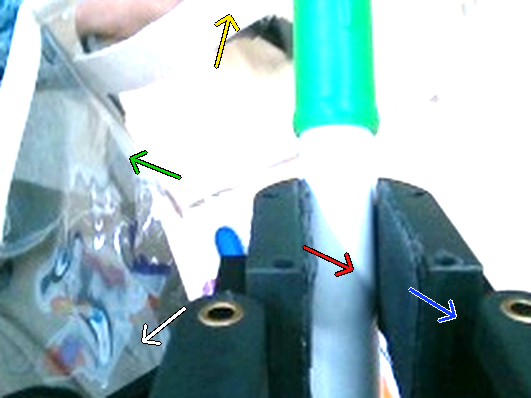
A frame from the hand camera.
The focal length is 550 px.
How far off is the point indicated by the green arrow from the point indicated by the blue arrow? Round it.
~24 cm
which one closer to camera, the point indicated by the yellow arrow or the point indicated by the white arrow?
The point indicated by the yellow arrow
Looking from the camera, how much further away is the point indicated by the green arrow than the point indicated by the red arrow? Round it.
~19 cm
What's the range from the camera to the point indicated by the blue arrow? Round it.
~7 cm
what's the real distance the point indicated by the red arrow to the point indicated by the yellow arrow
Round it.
~18 cm
